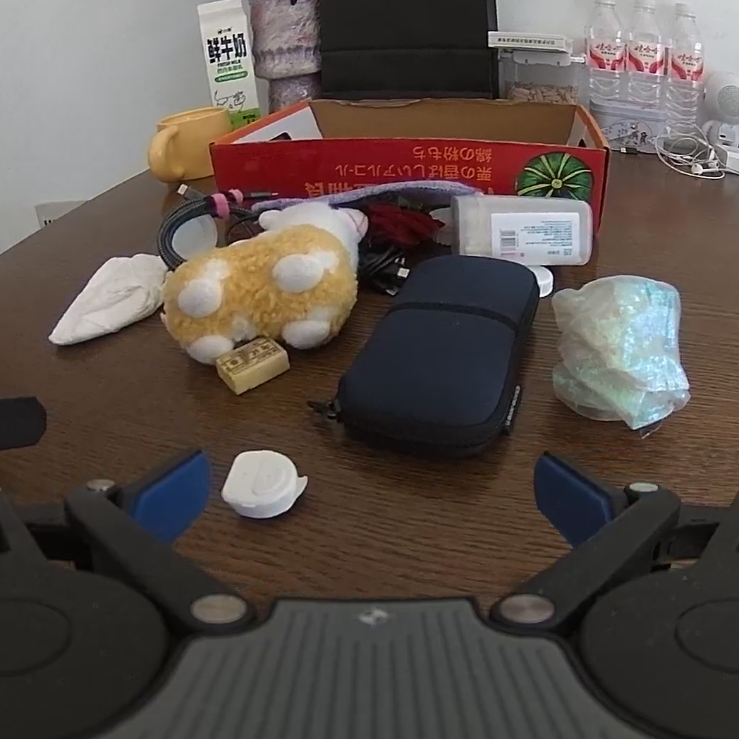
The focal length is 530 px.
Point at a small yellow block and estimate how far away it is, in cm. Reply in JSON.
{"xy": [259, 362], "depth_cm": 25.4}
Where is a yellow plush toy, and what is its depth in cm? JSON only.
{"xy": [286, 285], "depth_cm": 24.8}
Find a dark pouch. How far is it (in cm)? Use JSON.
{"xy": [431, 383], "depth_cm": 20.9}
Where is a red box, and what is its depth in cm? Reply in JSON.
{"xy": [325, 145], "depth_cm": 39.6}
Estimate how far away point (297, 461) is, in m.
0.213
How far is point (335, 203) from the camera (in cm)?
33.0
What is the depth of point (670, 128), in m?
0.645
